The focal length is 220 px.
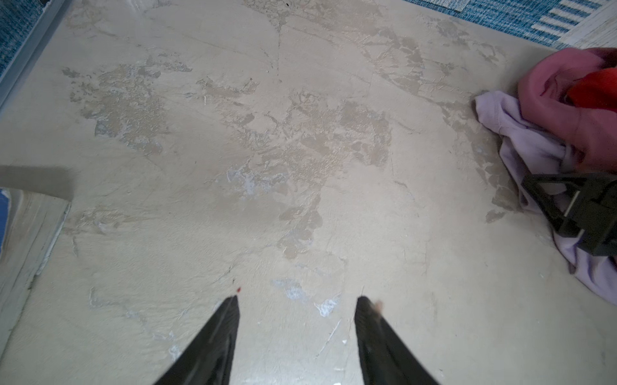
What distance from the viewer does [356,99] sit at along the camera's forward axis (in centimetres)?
30.0

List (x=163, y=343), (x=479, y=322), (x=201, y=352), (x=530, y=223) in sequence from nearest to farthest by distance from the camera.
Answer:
(x=201, y=352)
(x=163, y=343)
(x=479, y=322)
(x=530, y=223)

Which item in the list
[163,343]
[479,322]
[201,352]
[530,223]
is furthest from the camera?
[530,223]

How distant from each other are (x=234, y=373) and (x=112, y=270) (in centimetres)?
14.3

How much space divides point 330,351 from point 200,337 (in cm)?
18.9

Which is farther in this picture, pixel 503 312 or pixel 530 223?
pixel 530 223

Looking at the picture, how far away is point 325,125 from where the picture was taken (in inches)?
11.07

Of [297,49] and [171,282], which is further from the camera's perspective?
[297,49]

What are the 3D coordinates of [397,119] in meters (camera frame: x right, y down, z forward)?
(0.140, -0.088, 0.303)

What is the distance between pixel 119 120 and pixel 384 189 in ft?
1.04

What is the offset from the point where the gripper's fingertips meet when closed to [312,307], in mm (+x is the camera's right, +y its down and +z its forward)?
(16, 65, 127)

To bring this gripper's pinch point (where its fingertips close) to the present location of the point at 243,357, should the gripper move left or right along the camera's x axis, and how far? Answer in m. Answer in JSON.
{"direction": "left", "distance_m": 0.049}

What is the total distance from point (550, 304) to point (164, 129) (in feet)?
1.64

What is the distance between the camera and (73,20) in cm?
26.5

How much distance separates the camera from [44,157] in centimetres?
21.8

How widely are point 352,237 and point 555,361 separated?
267 millimetres

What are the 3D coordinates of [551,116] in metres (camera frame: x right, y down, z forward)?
(0.369, -0.094, 0.313)

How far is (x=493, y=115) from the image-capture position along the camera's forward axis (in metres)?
0.33

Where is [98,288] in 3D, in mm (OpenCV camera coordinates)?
(-180, 87, 196)

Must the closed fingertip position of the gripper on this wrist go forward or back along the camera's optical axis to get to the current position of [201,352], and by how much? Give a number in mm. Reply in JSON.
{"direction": "back", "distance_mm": 29}

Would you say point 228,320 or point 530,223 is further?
point 530,223

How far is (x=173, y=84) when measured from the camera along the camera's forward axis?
26.3 centimetres

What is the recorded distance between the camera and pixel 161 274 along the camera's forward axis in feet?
0.68

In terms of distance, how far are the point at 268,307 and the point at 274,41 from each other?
316 millimetres

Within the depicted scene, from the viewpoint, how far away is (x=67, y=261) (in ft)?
0.65

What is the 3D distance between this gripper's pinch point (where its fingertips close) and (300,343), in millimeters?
149

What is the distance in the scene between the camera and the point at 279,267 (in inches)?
8.90
